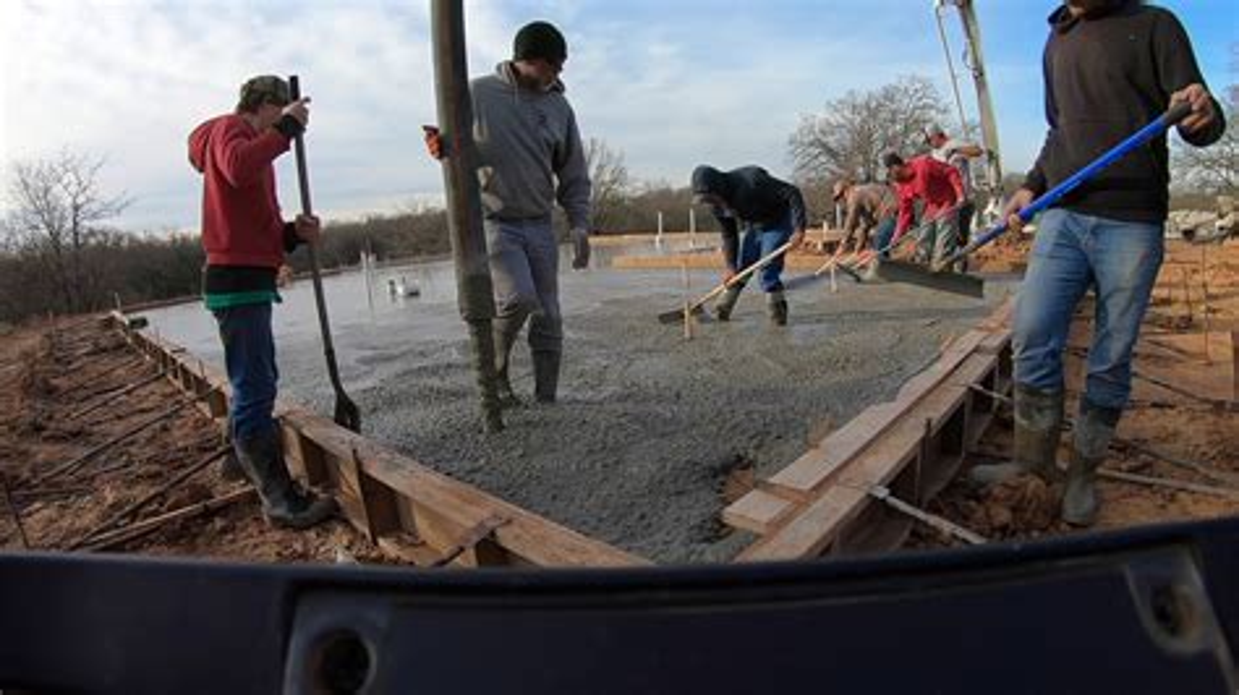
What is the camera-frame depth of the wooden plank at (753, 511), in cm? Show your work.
Edge pixels: (722, 510), (792, 510)
Real size across the line of sight ≈ 19.5 cm
Size in pixels = 792 − 722 = 70 px
Focal length ≈ 760 px
Distance = focal length × real size ÷ size in pixels = 760 × 19.5 ÷ 70 = 211.7 cm
